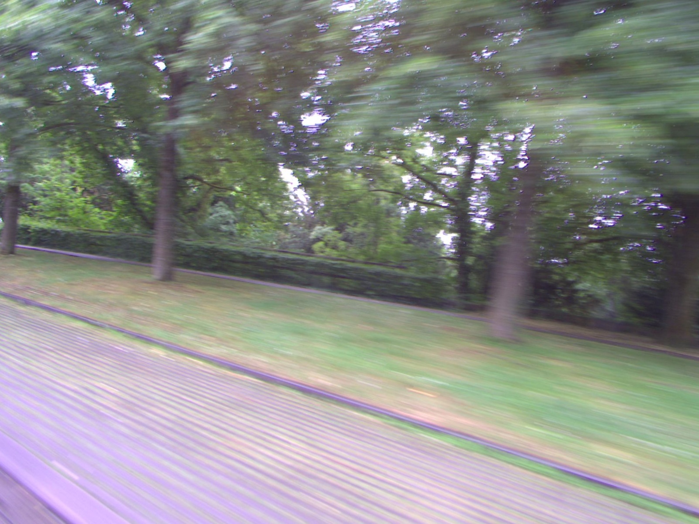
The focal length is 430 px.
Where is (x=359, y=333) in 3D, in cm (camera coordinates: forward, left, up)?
(719, -17, -115)

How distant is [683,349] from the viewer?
1261 cm

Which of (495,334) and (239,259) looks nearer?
(495,334)

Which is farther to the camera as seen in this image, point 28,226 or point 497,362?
point 28,226

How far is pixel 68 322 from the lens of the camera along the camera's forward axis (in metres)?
7.02

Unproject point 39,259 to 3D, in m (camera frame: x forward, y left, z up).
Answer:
(13.23, 9.38, 0.07)

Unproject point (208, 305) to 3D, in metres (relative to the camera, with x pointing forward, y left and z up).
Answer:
(8.37, 2.73, -0.81)

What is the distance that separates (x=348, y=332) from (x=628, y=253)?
615 inches

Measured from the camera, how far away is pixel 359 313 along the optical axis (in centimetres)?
891

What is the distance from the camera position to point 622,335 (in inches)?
610

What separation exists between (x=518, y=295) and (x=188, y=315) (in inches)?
222

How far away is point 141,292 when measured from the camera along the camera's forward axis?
9200mm

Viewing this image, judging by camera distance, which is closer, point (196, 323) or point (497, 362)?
point (497, 362)

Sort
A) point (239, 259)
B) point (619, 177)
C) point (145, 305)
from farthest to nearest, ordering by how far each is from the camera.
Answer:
point (239, 259) → point (145, 305) → point (619, 177)

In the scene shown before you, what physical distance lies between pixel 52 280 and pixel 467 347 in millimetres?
9469

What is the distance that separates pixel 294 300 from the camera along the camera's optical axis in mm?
9760

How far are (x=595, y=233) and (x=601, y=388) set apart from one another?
15.2 m

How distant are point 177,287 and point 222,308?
210 centimetres

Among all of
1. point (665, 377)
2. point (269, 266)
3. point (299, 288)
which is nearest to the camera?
point (665, 377)

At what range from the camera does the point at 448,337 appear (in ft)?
23.9

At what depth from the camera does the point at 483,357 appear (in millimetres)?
6264

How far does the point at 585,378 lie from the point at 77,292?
9563 mm

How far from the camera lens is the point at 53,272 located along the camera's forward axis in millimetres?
11164
